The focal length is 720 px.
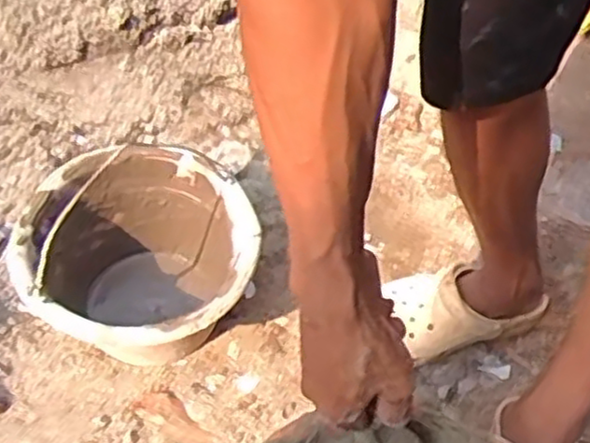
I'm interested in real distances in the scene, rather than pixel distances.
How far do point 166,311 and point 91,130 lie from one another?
284mm

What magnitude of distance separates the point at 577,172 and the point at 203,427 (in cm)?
66.8

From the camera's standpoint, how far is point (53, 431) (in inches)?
31.19

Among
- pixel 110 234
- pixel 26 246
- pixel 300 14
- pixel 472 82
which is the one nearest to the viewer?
pixel 300 14

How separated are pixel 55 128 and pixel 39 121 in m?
0.021

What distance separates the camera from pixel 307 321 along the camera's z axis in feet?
1.524

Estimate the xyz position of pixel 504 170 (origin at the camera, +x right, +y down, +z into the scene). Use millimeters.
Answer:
(188, -46, 640)

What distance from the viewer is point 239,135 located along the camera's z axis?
1078 mm

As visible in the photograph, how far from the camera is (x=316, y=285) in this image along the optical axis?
0.440 metres

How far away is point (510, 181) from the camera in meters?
0.654

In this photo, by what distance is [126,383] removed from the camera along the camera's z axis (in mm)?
838

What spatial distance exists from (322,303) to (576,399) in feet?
1.085

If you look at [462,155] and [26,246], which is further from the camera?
[26,246]

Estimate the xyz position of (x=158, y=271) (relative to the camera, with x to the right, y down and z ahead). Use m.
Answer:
(-0.168, 0.063, 0.917)

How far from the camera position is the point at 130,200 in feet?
2.881

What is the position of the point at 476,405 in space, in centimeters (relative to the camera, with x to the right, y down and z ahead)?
(21.0, 21.3, 81.6)

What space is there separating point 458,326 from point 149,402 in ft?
1.167

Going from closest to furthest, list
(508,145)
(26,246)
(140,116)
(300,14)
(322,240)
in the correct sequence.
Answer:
(300,14)
(322,240)
(508,145)
(26,246)
(140,116)

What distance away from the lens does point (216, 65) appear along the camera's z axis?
3.538ft

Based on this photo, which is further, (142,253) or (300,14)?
(142,253)

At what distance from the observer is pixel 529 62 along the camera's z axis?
544 mm

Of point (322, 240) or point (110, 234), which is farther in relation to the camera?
point (110, 234)

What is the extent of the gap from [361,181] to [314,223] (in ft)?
0.126
